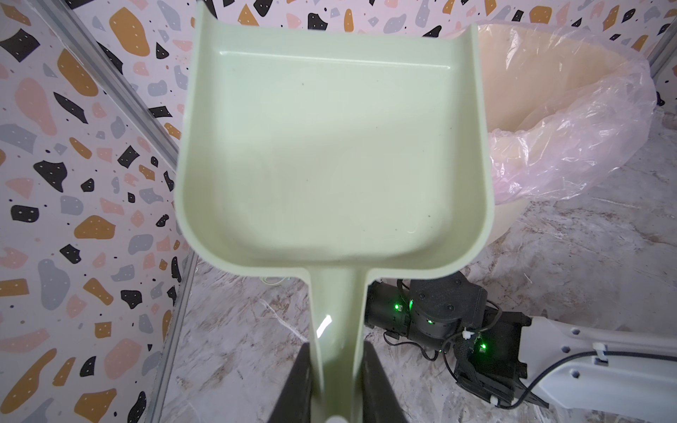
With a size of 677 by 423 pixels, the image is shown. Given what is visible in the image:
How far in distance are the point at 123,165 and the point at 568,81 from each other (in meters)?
0.731

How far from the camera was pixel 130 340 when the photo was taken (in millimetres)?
419

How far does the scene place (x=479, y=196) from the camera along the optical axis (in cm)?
9.6

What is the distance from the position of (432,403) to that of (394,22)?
0.621 meters

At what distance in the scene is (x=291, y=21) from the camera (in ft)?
1.470

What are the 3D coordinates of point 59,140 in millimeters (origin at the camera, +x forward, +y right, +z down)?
(373, -432, -124)

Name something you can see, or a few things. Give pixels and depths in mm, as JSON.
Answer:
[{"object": "dustpan", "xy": [329, 147], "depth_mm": 114}]

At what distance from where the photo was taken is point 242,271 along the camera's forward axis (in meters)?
0.082

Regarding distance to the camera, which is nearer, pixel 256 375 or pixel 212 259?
pixel 212 259

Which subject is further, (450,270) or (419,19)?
(419,19)

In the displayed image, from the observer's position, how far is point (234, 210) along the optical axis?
0.107 m

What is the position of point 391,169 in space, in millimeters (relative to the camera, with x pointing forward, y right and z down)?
(114, 28, -24)

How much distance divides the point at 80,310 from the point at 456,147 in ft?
1.732

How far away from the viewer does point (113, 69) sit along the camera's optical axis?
452 mm

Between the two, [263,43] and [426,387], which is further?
[426,387]

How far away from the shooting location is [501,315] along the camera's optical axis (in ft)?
0.871

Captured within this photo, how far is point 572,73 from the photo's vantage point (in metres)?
0.285

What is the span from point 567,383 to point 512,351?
0.144 ft
